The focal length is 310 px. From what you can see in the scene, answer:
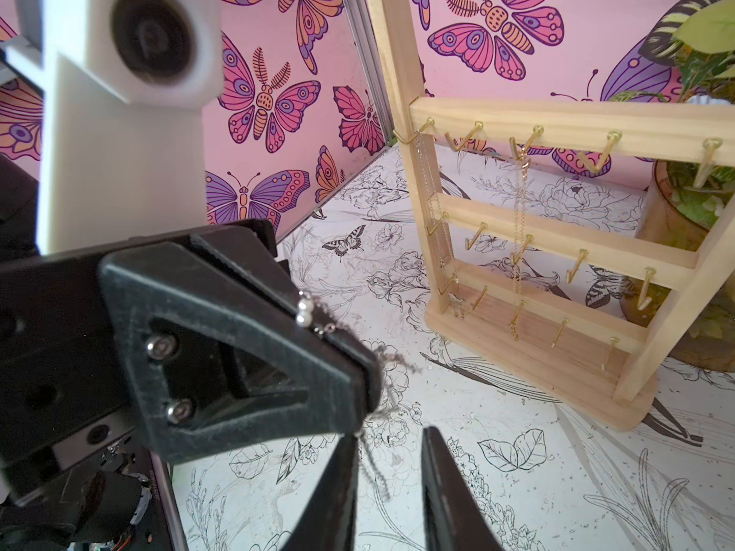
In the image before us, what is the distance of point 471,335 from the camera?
1.250 ft

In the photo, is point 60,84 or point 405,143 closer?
point 60,84

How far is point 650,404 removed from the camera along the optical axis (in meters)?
0.278

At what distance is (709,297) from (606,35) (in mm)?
376

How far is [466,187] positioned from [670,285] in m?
0.405

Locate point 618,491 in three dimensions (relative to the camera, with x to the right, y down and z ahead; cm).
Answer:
(22.3, 17.9, 26.2)

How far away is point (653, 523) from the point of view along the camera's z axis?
244 mm

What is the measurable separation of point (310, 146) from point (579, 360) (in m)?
0.634

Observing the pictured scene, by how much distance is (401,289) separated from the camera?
477 mm

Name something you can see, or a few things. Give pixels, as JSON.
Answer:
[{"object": "necklace", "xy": [305, 312]}]

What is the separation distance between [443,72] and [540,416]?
1.897ft

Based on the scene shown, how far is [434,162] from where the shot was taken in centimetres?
28.1

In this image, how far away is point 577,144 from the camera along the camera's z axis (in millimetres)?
172

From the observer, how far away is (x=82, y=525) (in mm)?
355

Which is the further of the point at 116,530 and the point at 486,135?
the point at 116,530

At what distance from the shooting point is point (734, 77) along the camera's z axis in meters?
0.171

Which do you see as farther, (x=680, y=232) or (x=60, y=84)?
(x=680, y=232)

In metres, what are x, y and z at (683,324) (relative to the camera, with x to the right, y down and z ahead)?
(0.208, 0.030, 0.190)
